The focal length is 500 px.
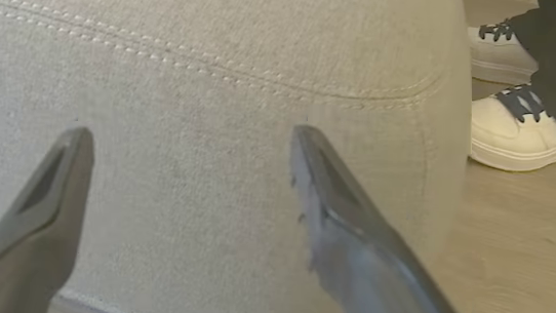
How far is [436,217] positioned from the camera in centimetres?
31.2

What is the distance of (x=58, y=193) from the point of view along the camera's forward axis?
0.09 m

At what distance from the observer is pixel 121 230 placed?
0.31 m

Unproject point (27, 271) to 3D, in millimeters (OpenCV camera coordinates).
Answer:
(-38, 18, 75)

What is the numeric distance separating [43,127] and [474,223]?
58.8 cm

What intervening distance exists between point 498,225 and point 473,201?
41 mm

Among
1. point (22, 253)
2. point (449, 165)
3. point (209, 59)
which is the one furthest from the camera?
point (449, 165)

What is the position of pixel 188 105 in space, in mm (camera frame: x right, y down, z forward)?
(-47, -26, 258)

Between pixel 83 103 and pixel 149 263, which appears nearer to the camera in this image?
pixel 83 103

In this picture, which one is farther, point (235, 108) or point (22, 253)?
point (235, 108)

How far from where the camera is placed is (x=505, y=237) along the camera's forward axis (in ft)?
2.29

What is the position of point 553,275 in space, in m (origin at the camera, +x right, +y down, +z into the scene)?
(0.323, 0.138, 0.666)

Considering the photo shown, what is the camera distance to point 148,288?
0.34 meters

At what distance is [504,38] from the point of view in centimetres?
93.2

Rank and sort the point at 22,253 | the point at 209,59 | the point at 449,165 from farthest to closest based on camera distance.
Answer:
the point at 449,165 > the point at 209,59 > the point at 22,253

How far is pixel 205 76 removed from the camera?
0.26m

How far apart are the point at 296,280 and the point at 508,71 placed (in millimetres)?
776

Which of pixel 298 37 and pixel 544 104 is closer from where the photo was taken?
pixel 298 37

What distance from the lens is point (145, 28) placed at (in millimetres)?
256

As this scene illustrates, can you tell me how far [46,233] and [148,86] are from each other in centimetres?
18.6

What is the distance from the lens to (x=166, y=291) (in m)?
0.34

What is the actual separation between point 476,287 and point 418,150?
40.8 centimetres

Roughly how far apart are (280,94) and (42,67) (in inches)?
5.16
